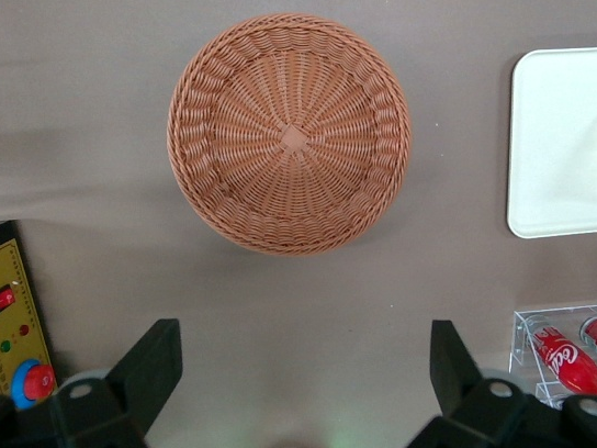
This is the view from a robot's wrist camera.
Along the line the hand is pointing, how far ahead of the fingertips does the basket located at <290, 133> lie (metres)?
0.407 metres
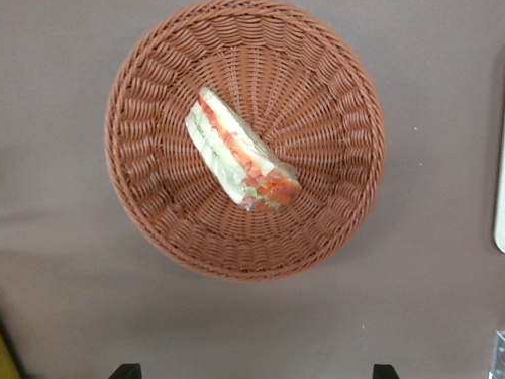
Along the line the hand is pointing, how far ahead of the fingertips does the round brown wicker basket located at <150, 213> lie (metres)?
0.291 metres
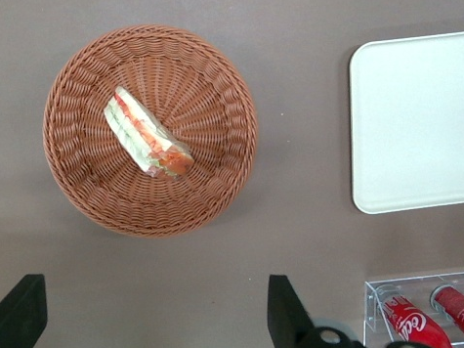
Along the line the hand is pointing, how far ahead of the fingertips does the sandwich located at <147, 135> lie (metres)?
0.314 metres
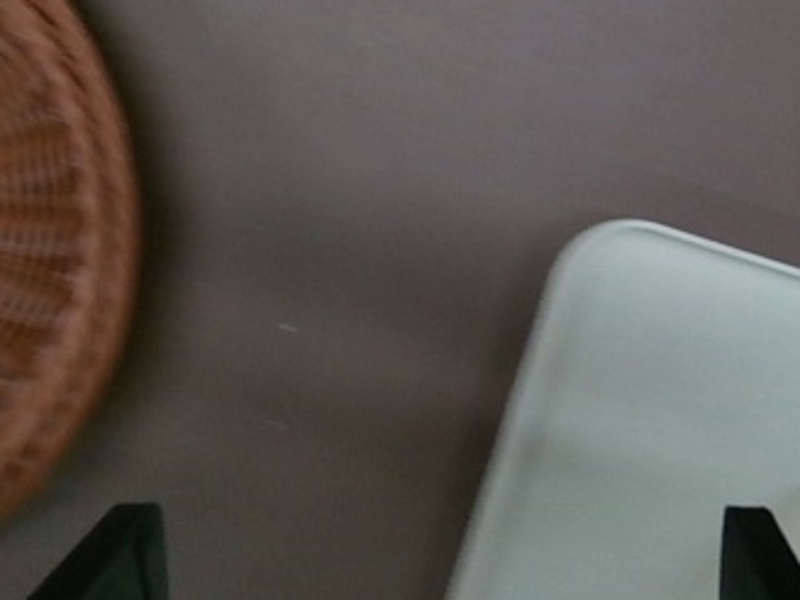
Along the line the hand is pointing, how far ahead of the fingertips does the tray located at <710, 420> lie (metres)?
0.238 metres
